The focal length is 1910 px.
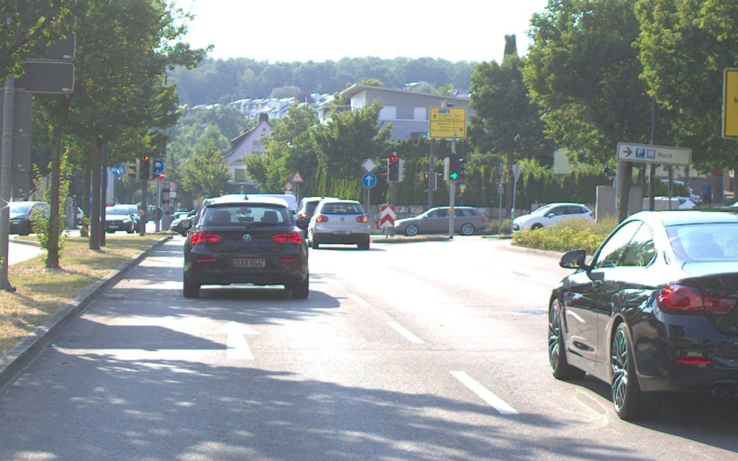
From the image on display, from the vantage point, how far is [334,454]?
1111 cm

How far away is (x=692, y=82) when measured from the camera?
4071 cm

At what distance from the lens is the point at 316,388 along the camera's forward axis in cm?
1480

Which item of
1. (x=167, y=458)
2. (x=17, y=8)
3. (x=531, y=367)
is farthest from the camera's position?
(x=17, y=8)

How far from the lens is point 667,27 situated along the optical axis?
135ft

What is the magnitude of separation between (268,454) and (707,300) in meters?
2.87

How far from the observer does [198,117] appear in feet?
214

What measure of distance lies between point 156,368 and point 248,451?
16.8 feet

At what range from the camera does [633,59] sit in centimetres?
5025

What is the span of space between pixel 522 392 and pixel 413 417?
6.91 feet

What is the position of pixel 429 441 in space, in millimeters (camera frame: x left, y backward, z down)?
(-369, -11612, 1274)

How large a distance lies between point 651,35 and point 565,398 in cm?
3709

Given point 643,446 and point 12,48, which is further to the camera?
point 12,48

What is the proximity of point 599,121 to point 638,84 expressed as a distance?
94.2 inches

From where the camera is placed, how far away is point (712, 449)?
11574 millimetres

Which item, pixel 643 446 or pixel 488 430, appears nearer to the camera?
pixel 643 446

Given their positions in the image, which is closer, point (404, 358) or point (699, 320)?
point (699, 320)

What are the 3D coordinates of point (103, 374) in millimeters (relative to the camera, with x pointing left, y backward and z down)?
(2164, -15546, 1171)

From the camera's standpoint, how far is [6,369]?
1449 cm

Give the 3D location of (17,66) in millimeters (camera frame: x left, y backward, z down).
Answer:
(3913, -21186, -1822)

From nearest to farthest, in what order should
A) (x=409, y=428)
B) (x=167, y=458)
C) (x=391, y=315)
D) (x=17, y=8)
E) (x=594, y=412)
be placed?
1. (x=167, y=458)
2. (x=409, y=428)
3. (x=594, y=412)
4. (x=17, y=8)
5. (x=391, y=315)

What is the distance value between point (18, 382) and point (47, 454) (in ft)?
11.1

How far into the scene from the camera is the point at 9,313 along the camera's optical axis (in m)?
21.0
